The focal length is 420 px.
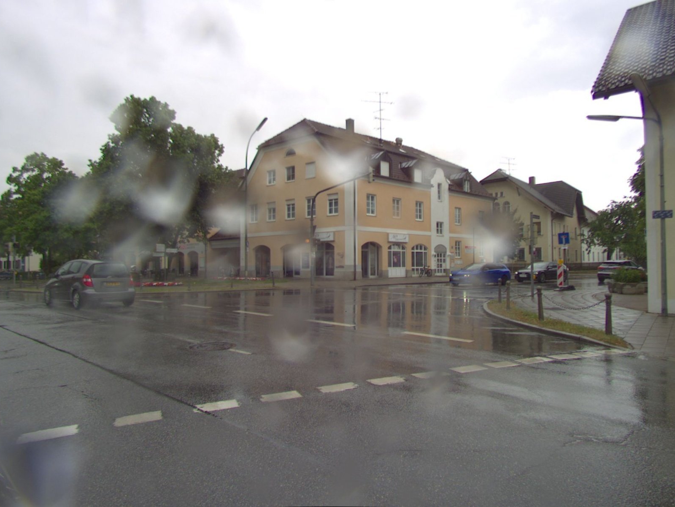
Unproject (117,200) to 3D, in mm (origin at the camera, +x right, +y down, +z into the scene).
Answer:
(-14373, -3357, 27357)

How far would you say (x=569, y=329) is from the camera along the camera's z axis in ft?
30.7

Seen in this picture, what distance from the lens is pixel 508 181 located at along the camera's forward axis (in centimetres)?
5760

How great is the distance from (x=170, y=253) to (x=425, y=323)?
2167cm

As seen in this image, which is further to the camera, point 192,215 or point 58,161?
point 58,161

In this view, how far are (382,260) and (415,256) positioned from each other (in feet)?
30.4

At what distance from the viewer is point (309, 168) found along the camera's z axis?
112 feet

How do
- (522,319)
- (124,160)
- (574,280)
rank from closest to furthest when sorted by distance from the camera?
(522,319), (574,280), (124,160)

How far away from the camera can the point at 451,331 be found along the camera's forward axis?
129 feet

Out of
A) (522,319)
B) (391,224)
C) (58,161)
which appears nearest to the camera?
(522,319)

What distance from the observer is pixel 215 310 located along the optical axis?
42277mm

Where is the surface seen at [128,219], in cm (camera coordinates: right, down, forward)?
(-1469, -232, 2937)

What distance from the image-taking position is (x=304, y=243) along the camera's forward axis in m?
34.2

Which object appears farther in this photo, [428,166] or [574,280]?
[428,166]

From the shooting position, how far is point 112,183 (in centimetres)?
2891

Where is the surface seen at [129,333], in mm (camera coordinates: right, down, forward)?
(-6431, 2405, 12971)

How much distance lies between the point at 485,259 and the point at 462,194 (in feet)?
24.8

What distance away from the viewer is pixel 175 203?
2995 cm

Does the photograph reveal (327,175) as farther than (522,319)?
Yes

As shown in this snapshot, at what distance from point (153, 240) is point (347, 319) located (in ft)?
50.2

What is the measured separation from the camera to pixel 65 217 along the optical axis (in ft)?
133

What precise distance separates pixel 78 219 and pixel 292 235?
22.5 m

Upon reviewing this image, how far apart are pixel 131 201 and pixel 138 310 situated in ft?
63.2
